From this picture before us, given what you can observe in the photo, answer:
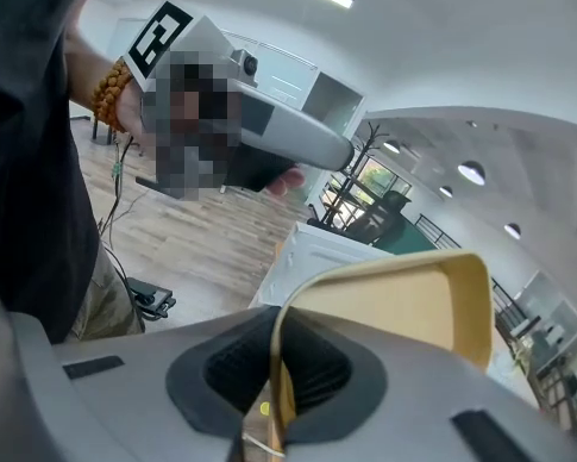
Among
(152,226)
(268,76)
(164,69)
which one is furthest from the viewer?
(268,76)

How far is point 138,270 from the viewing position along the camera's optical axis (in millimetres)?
1006

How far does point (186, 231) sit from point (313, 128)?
1.709 meters

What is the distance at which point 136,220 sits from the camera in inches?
50.63

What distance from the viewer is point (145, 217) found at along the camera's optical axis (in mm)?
1371

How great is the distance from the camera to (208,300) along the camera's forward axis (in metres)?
1.131

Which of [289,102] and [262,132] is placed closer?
[262,132]

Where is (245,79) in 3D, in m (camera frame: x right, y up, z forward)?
(-0.037, 0.132, 0.123)

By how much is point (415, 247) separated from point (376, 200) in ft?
2.167

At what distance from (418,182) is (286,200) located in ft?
15.021

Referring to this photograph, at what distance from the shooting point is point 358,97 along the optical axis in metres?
2.491

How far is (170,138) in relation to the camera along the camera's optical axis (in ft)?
0.339

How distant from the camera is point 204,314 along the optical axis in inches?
40.86

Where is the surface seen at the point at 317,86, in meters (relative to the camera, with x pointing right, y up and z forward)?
(0.520, 2.495, 2.545)

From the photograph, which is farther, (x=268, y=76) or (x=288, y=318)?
(x=268, y=76)

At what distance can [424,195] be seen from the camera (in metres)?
5.018

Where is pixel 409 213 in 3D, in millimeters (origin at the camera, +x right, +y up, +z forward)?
(4094, 539, 5390)

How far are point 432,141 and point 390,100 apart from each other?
2.284 metres

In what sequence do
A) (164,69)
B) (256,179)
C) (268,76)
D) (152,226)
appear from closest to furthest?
(164,69), (256,179), (152,226), (268,76)

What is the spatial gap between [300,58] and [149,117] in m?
3.307

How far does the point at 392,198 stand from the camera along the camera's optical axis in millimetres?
1500

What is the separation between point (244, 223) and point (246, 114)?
6.587 ft
